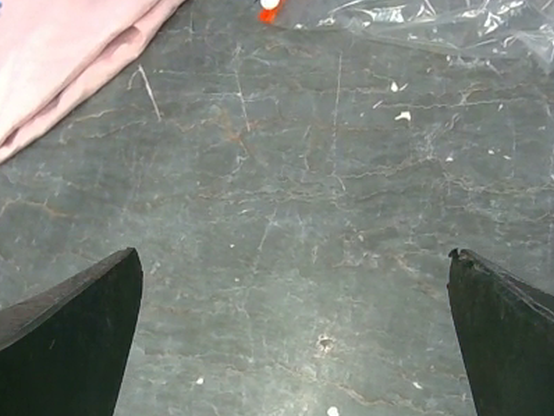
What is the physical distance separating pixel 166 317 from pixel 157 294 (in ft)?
0.07

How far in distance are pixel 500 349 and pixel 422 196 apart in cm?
25.1

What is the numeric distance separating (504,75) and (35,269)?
0.40 metres

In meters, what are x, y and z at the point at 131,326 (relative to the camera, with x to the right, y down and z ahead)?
(-0.038, 0.031, 0.144)

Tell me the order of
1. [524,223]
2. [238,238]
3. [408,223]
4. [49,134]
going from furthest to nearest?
[49,134]
[238,238]
[408,223]
[524,223]

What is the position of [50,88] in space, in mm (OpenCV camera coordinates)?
(-206, -110, 501)

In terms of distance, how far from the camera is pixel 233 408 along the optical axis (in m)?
0.36

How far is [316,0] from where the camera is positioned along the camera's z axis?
0.44 m

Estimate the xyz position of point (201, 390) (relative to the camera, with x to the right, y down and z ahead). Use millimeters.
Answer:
(-52, 125, 378)

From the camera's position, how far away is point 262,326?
14.68 inches

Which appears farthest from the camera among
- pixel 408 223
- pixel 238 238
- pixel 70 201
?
pixel 70 201

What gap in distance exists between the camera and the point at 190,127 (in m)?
0.45

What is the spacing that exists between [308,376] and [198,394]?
0.08 m

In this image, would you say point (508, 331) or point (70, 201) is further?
point (70, 201)

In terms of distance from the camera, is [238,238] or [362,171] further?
[238,238]

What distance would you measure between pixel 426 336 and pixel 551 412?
247 mm

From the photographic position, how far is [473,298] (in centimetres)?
12.6

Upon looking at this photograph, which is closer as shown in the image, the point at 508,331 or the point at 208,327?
the point at 508,331

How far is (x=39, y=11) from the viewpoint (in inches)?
20.93

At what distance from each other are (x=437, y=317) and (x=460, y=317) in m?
0.20

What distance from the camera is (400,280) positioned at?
34.4 cm

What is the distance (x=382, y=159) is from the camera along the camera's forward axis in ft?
1.23

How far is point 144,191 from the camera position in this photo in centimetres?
45.0
